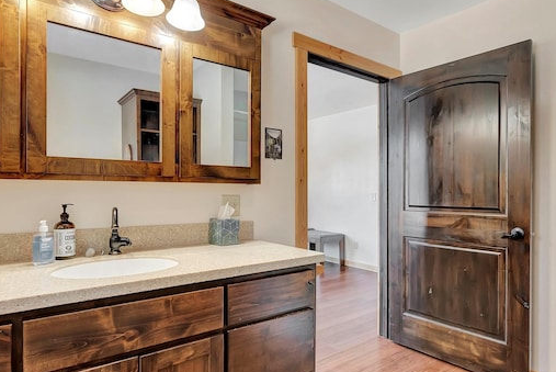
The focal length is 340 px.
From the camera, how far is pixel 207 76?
5.59 ft

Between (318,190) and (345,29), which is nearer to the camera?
(345,29)

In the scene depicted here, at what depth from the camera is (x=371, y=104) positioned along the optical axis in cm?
501

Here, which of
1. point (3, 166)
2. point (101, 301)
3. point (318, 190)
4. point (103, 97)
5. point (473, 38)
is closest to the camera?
point (101, 301)

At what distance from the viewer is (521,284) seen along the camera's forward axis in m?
2.03

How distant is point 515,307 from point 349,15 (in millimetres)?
2133

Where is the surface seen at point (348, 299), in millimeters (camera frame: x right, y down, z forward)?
(757, 1225, 3715)

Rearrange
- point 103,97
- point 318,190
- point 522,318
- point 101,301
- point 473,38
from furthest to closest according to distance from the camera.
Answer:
point 318,190 → point 473,38 → point 522,318 → point 103,97 → point 101,301

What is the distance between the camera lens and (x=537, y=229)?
209 centimetres

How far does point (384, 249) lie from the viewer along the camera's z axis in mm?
2735

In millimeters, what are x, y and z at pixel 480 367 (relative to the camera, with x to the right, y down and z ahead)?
(1282, 1147, 2186)

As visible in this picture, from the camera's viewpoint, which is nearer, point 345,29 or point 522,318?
point 522,318

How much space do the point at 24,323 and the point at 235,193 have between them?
1118mm

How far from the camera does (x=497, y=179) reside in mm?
2119

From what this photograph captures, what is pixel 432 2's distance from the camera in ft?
7.64

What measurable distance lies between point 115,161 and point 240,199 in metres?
0.67

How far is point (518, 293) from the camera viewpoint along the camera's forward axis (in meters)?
2.05

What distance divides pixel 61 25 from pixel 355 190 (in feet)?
14.8

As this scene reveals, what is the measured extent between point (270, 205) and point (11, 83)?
1.28m

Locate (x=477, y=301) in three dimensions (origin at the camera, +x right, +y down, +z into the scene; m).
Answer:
(1.28, 0.74, 2.22)

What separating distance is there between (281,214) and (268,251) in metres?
0.52

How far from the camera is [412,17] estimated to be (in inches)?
98.7

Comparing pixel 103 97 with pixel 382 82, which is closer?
pixel 103 97
